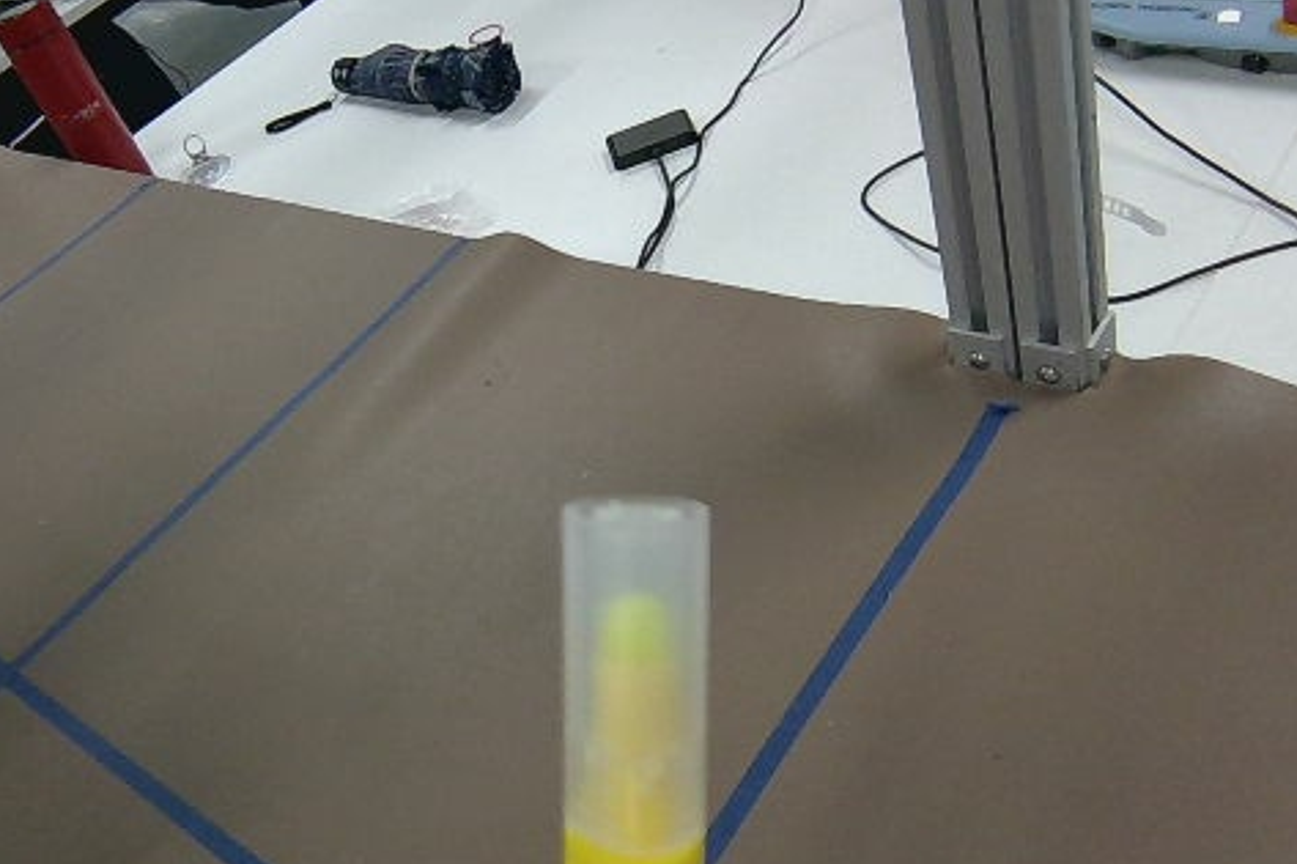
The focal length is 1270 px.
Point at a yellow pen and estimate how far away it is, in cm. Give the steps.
Position in the image: (634, 549)
Endpoints: (566, 795), (703, 795)
Size in pixels = 703 − 566 = 137 px
True size ≈ 1.5 cm
Depth = focal length × true size ÷ size in pixels = 1270 × 1.5 ÷ 137 = 13.9 cm
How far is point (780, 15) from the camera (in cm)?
117.9
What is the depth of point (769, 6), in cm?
120.2
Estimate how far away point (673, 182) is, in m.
1.03
